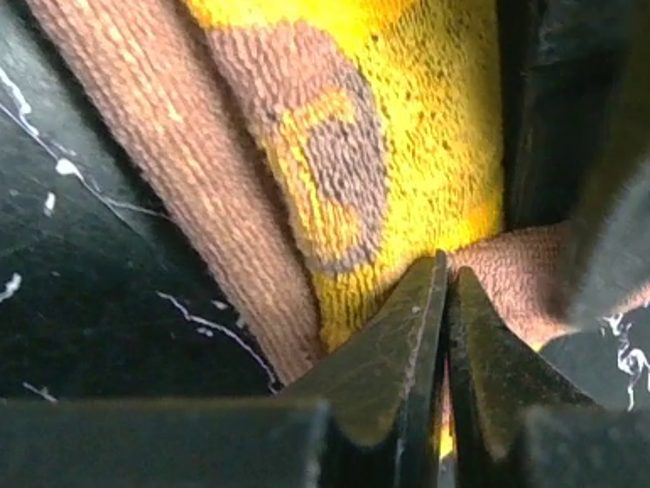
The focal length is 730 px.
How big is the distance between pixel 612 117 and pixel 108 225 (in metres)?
0.080

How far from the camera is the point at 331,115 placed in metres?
0.115

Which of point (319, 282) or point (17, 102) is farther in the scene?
point (319, 282)

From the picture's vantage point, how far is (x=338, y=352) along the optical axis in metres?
0.100

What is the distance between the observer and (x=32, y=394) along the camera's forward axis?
0.117 metres

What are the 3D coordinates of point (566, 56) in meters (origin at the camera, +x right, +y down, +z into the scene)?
(0.043, -0.033, 0.122)

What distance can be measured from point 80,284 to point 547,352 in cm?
13.2

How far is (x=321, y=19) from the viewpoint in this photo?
109 mm

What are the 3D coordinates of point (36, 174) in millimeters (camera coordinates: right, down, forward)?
(-39, -10, 107)

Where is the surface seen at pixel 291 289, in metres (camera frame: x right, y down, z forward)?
(-0.005, 0.008, 0.128)

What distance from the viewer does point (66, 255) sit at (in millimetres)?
113

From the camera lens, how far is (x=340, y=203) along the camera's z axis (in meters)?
0.121

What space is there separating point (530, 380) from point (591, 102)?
0.065 metres

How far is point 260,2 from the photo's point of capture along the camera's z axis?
0.335 ft

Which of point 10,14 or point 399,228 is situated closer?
point 10,14

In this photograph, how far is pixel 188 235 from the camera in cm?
12.0

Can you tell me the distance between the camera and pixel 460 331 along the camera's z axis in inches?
4.30

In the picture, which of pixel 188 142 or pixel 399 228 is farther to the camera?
pixel 399 228

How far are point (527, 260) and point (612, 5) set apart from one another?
56 mm

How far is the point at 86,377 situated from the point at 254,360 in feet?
0.097

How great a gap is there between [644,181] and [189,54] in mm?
74
